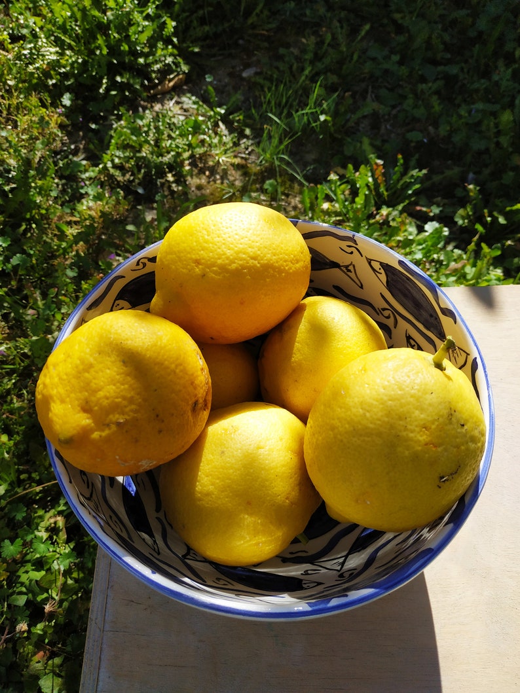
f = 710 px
[request] nearer the camera? the bowl of lemon located at 268,417 or the lemon located at 394,439
(a) the lemon (b) the bowl of lemon
[reply] a
[request] Estimate the real-world distance between the lemon located at 394,439 and the bowl of lemon located at 268,417.
(a) 2 in (b) 3 in
[reply] b
[request] Let me know whether the ceramic bowl located at 331,542 is farther from the camera than 8 in.
(a) Yes (b) No
[reply] a
[request] Find the distance between the spot at 378,498 and the camera.
(a) 21 in (b) 6 in (c) 11 in
[reply] c
[request] Please tell me the depth of the spot at 167,389 as seen from the camera.
(a) 12 in (b) 24 in
[reply] a
[request] Please tell me the depth of the spot at 513,580 as seen from the camera.
(a) 14 in (b) 3 in (c) 1 in (d) 7 in
[reply] a
[request] Kindly provide the distance between the ceramic bowl located at 331,542 and the spot at 378,498.
(a) 5 in (b) 3 in (c) 2 in
[reply] c
[request] Is the gap between the camera and the spot at 349,397 smaller than 5 in?
(a) No (b) Yes
[reply] a
